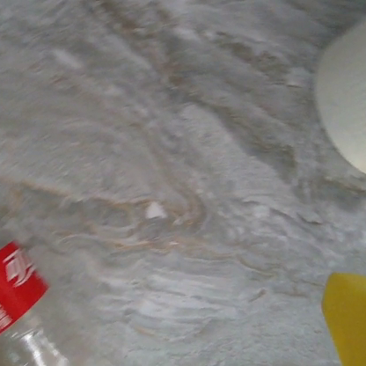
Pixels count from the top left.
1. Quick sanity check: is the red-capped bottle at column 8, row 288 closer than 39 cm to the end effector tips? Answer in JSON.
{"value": true}
